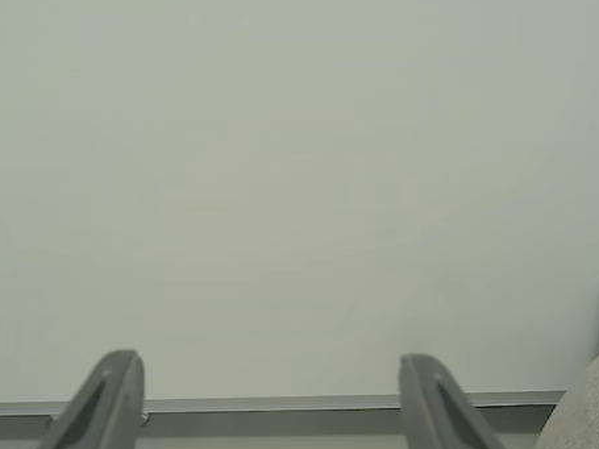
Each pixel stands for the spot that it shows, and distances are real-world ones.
As the crow flies, point x=7, y=240 to point x=524, y=175 is 52.1cm.
Along the camera's viewing axis, point x=562, y=368 is 71.0cm out.
Going straight from point x=442, y=277 to point x=191, y=332 covers 27.6cm.
The distance of point x=562, y=368 from point x=263, y=329 is about 32.9cm.
Point x=263, y=329 lies at roughly 70.2cm from the camera.
The z-distance from the camera to point x=442, y=277 is 67.0cm.
